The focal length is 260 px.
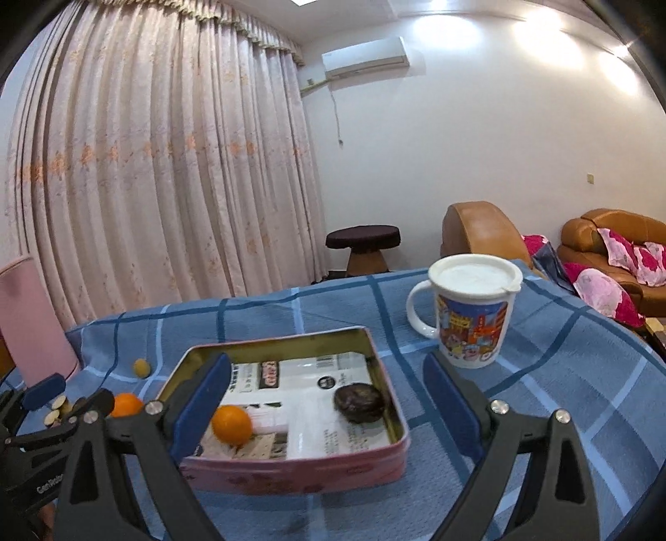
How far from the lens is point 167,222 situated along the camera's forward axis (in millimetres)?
1117

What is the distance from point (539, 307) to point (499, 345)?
0.259 ft

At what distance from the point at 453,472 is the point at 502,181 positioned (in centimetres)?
243.8

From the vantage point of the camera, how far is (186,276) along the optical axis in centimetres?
124.3

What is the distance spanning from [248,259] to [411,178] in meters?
1.617

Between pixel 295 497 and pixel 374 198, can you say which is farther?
pixel 374 198

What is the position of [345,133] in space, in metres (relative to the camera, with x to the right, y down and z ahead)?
(0.204, -1.484, 2.186)

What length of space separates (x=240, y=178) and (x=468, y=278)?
1.672 m

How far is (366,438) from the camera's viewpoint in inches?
6.87

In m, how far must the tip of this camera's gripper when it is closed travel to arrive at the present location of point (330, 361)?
0.150

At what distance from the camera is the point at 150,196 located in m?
0.983

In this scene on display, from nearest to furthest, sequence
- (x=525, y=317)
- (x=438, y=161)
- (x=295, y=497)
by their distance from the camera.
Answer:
(x=295, y=497) < (x=525, y=317) < (x=438, y=161)

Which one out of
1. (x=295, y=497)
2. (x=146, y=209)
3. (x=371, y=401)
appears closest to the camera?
(x=295, y=497)

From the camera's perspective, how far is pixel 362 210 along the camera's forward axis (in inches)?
96.12

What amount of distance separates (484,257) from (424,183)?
2.180 meters

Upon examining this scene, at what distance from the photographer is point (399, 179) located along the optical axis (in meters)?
2.170

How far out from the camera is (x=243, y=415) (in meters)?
0.183

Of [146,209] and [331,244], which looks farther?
[331,244]

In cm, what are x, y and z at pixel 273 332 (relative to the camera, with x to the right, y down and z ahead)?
(-6.3, 5.8, 30.6)

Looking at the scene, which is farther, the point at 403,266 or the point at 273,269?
the point at 403,266

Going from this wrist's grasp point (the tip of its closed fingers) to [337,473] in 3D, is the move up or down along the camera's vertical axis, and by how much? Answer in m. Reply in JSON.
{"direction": "down", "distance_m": 0.078}

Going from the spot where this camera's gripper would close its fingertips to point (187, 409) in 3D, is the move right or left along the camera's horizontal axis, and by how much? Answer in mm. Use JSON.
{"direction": "left", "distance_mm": 46}

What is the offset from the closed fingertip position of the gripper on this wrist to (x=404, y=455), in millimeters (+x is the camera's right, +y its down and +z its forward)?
(48, 69, -3)

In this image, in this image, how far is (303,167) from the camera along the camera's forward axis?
219.4 cm

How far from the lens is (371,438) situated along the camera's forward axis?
0.174m

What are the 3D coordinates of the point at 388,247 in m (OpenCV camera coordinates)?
(0.514, -0.298, 1.992)

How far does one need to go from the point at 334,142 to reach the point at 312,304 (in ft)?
7.953
